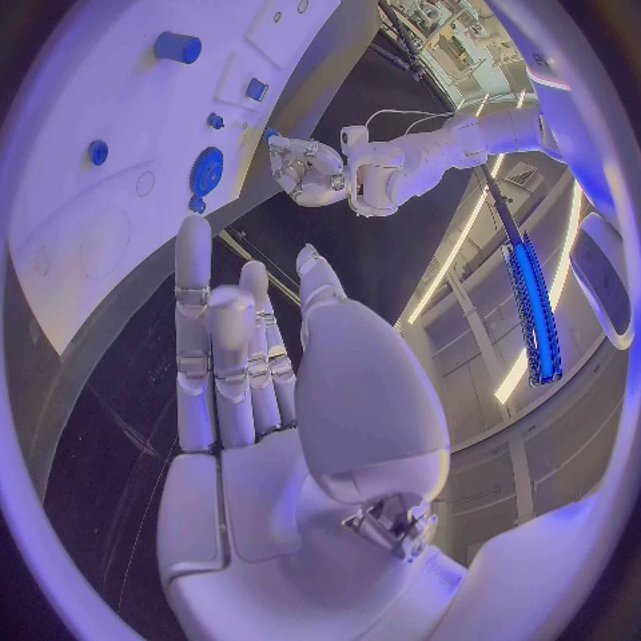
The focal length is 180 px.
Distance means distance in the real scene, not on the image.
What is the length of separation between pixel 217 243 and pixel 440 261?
332.4cm

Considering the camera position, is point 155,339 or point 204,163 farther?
point 155,339

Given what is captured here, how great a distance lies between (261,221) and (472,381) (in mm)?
2900

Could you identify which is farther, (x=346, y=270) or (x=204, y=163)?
(x=346, y=270)

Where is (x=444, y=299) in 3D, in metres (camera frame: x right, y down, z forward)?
(2.151, -0.271, 2.529)

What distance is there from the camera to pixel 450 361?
7.506 feet

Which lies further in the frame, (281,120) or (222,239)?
(222,239)

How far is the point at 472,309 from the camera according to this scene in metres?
1.84

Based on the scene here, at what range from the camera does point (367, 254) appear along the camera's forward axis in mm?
1122

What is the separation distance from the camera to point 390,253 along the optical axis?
3.700 feet

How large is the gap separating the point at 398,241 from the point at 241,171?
1099 mm

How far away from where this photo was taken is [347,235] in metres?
1.06

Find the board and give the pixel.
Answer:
[95,246]

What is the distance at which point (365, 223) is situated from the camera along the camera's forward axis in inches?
40.63

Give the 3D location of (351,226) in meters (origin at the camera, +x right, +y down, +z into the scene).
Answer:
(0.232, -0.462, 1.037)

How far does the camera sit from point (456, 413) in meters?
1.90

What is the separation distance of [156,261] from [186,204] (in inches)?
2.96

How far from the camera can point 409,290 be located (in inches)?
49.53
